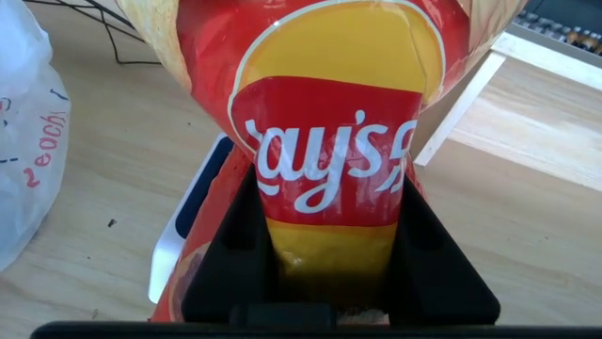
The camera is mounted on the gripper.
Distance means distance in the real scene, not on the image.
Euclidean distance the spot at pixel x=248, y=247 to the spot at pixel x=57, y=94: 27.2 centimeters
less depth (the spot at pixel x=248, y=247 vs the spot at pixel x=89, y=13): The spot at pixel x=248, y=247
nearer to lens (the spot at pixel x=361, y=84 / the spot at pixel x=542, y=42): The spot at pixel x=361, y=84
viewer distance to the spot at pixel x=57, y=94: 25.6 centimeters
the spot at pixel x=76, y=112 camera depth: 30.5 centimeters
